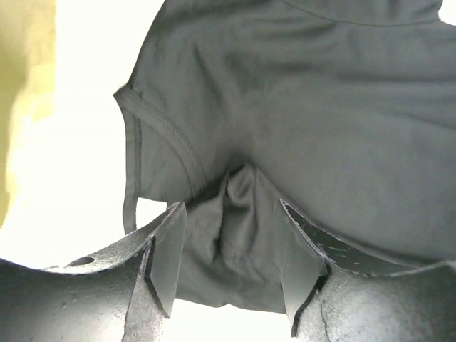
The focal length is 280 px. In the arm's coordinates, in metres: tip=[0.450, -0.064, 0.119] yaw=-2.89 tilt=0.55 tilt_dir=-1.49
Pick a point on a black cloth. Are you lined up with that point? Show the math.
Black cloth: at (317, 103)
Going straight down, the gripper lands at: (217, 155)
Gap right in the image ≈ 0.087 m
Gap up in the image ≈ 0.044 m
Image right, in the arm's axes = (cos(yaw), sin(yaw)) = (cos(-2.89), sin(-2.89)) = (-0.969, -0.249)
Image up, in the arm's axes = (-sin(yaw), cos(yaw)) = (0.249, -0.969)
Move = gap right · image right + gap up · image up = 0.087 · (-0.969, -0.249) + 0.044 · (0.249, -0.969) = (-0.073, -0.064) m
Goal = tip + move = (0.450, -0.064) + (-0.073, -0.064) = (0.377, -0.128) m
Distance to move = √((-0.073)² + (-0.064)²) = 0.097 m
Lined up (within 0.02 m)? 0.097 ≥ 0.02, so no
